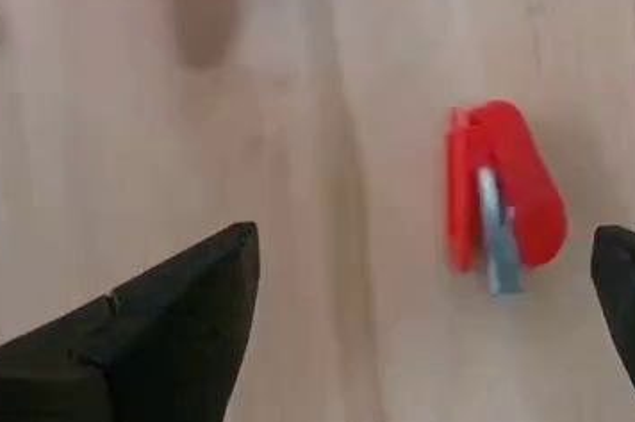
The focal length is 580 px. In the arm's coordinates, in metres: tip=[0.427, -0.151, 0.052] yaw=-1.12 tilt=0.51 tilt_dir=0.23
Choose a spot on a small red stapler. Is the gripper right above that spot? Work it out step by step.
Small red stapler: pixel (502, 202)
Where the gripper would land: (398, 258)
Error right in the image ≈ 0.019 m
Error up in the image ≈ 0.013 m
Image right, in the arm's axes = (cos(yaw), sin(yaw)) = (cos(-1.12), sin(-1.12)) = (0.436, -0.900)
Image up, in the arm's axes = (-sin(yaw), cos(yaw)) = (0.900, 0.436)
Move = error right × image right + error up × image up = 0.019 × (0.436, -0.900) + 0.013 × (0.900, 0.436) = (0.020, -0.011) m
Target = tip + move = (0.427, -0.151) + (0.020, -0.011) = (0.447, -0.162) m
Length of the move = √(0.020² + (-0.011)²) = 0.023 m
Lined up (within 0.02 m)? 0.023 ≥ 0.02, so no
